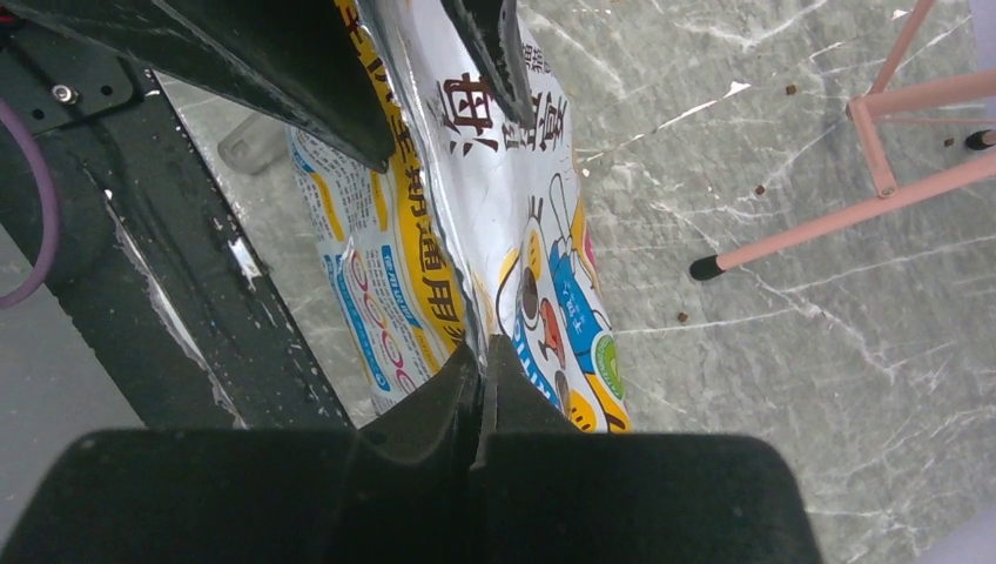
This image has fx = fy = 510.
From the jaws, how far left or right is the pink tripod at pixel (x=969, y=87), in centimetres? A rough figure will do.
Right 33 cm.
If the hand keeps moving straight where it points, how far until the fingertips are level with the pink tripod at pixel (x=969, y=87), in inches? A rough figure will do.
About 10 in.
